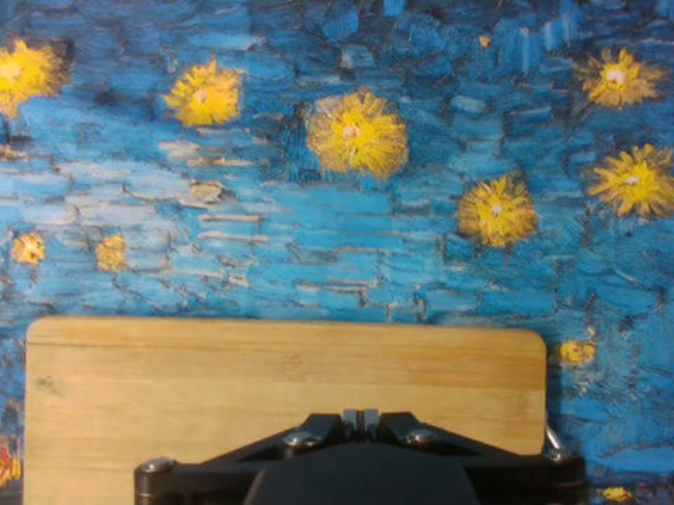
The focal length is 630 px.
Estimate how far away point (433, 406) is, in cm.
41.0
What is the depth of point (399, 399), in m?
0.410
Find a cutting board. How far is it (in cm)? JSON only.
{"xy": [177, 387], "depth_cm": 41.0}
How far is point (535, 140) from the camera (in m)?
0.424
